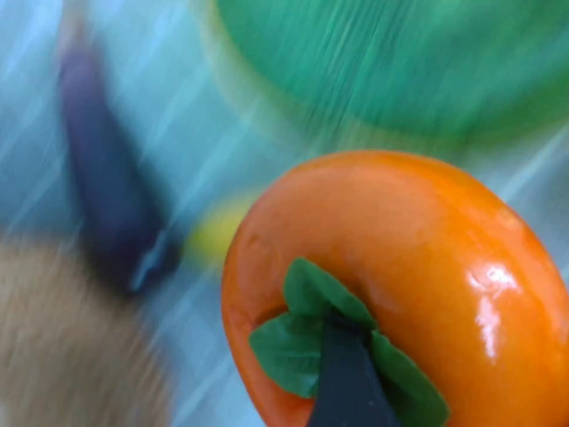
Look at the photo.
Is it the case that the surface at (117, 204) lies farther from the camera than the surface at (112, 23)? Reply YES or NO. NO.
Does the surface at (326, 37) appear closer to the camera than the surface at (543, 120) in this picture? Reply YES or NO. NO.
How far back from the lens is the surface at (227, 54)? 281 mm.
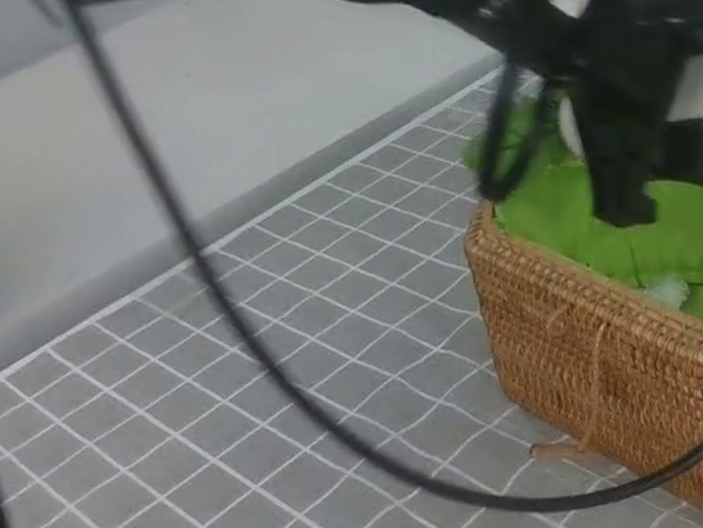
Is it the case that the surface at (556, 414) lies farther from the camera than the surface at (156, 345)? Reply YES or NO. NO.
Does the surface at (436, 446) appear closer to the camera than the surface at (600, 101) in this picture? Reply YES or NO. NO.
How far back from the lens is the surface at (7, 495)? 863 mm.
